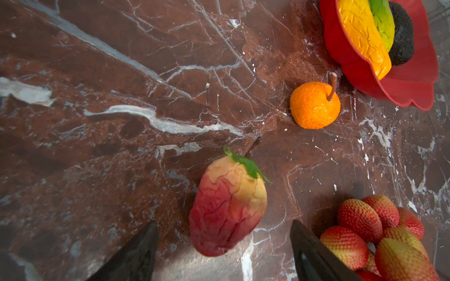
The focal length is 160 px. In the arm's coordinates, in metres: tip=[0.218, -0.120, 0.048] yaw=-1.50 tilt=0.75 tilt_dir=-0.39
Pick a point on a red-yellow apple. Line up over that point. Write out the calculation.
Red-yellow apple: at (227, 206)
Going straight down, the gripper lands at: (219, 228)
Gap right in the picture ≈ 0.002 m
Gap up in the picture ≈ 0.013 m
Picture right, in the arm's axes = (cos(yaw), sin(yaw)) = (cos(-1.50), sin(-1.50)) = (0.071, -0.997)
Picture up, in the arm's axes = (-sin(yaw), cos(yaw)) = (0.997, 0.071)
Move = gap right × picture right + gap up × picture up = 0.002 × (0.071, -0.997) + 0.013 × (0.997, 0.071) = (0.013, -0.001) m
Target = tip + move = (0.218, -0.120) + (0.013, -0.001) = (0.231, -0.121) m
Length of the move = √(0.013² + (-0.001)²) = 0.013 m
Lined up to begin with (within 0.02 m)? 0.013 < 0.02, so yes
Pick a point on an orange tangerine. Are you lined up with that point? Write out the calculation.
Orange tangerine: at (314, 106)
Going straight down, the gripper lands at: (219, 228)
Gap right in the picture ≈ 0.101 m
Gap up in the picture ≈ 0.091 m
Picture right, in the arm's axes = (cos(yaw), sin(yaw)) = (cos(-1.50), sin(-1.50)) = (0.071, -0.997)
Picture up, in the arm's axes = (-sin(yaw), cos(yaw)) = (0.997, 0.071)
Move = gap right × picture right + gap up × picture up = 0.101 × (0.071, -0.997) + 0.091 × (0.997, 0.071) = (0.098, -0.094) m
Target = tip + move = (0.218, -0.120) + (0.098, -0.094) = (0.316, -0.214) m
Length of the move = √(0.098² + (-0.094)²) = 0.136 m
Lined up (within 0.02 m)? 0.136 ≥ 0.02, so no
